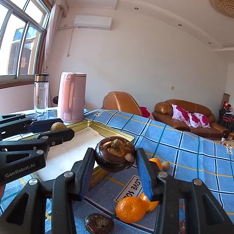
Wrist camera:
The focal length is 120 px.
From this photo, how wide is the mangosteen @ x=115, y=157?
3.8cm
